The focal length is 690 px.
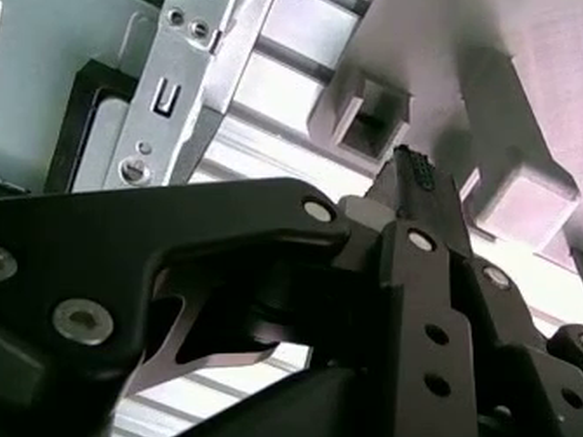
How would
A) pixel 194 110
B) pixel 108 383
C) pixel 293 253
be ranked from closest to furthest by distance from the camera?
pixel 108 383
pixel 293 253
pixel 194 110

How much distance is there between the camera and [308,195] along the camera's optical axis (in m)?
0.118

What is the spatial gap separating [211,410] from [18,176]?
31.1 centimetres

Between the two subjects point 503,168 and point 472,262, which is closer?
point 472,262

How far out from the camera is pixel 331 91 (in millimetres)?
366

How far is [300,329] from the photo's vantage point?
4.40 inches

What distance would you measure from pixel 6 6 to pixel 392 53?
0.197 metres

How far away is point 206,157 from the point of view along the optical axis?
0.402 meters

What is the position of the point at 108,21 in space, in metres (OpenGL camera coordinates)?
(-0.051, 0.056, -0.203)

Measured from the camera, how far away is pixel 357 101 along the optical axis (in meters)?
0.325

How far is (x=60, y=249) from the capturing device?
0.084 metres

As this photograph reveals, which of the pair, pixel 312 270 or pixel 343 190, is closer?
pixel 312 270

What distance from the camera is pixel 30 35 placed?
0.209 m

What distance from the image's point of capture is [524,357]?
0.097 meters

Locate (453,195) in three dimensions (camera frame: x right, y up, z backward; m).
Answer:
(0.035, 0.005, -0.148)

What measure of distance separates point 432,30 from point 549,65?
2.45 inches

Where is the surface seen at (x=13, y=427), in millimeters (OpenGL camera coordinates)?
(-29, -22, -74)

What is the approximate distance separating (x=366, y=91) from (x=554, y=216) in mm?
144

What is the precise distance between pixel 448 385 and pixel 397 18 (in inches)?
11.28

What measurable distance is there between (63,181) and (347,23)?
185mm

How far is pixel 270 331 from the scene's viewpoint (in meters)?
0.113

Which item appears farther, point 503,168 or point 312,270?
point 503,168

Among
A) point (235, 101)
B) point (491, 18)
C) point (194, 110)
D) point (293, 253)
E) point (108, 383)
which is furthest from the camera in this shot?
point (235, 101)
